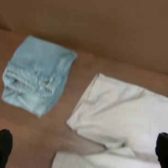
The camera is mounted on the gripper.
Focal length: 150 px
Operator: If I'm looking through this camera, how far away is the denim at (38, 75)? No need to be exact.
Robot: Approximately 23 in
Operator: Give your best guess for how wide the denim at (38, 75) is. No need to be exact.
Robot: Approximately 9 in
